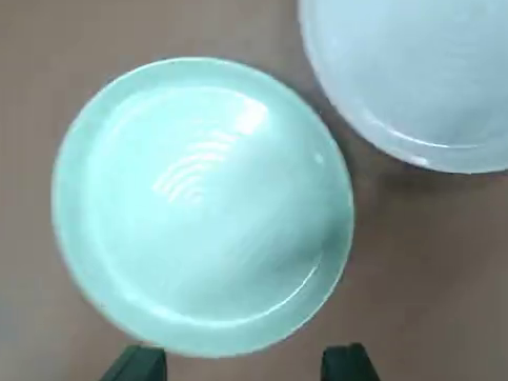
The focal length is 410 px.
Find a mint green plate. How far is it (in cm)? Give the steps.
Location: (202, 199)
Opposite edges: (57, 158), (347, 255)
Size in pixels = √((347 − 57)² + (255 − 158)²) = 306 px
True size ≈ 18.7 cm
Distance = focal length × true size / size in pixels = 410 × 18.7 / 306 = 25.1 cm
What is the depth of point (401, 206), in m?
0.252
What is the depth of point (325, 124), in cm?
24.6
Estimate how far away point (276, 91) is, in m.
0.234
